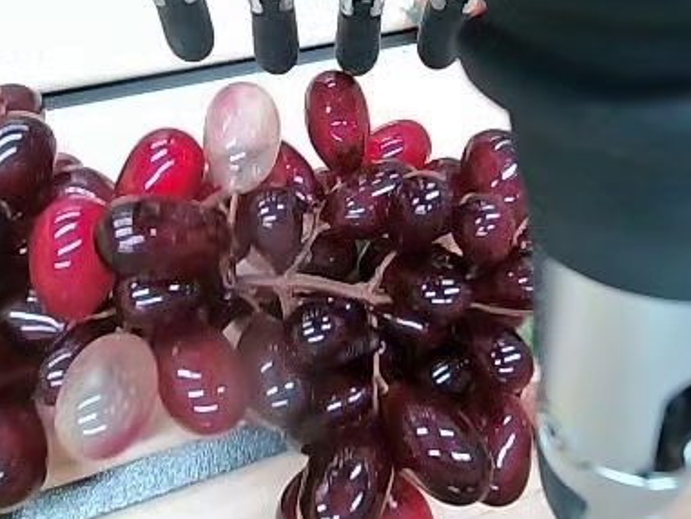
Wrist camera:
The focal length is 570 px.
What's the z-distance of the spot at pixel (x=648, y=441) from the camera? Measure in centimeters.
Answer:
Its depth is about 7.5 centimeters.
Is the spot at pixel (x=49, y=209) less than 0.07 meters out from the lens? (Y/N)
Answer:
N
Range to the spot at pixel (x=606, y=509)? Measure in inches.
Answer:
Roughly 3.3 inches.
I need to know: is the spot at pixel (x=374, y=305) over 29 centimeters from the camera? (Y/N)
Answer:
N
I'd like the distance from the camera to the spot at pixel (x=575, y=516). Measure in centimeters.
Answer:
I'd estimate 8.8 centimeters.
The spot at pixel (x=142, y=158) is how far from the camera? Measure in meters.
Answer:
It's roughly 0.177 meters from the lens.
